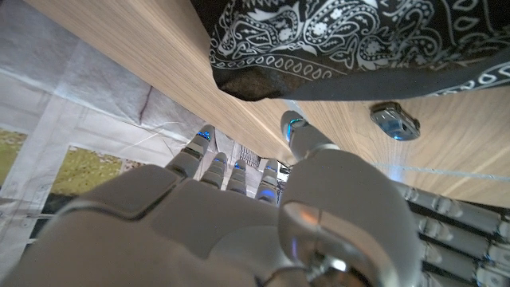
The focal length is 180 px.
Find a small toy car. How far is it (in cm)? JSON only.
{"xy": [392, 119], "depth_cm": 21.5}
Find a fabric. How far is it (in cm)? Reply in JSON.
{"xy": [335, 50], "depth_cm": 16.0}
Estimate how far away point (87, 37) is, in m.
0.266
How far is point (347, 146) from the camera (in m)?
0.357
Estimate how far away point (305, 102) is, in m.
0.261
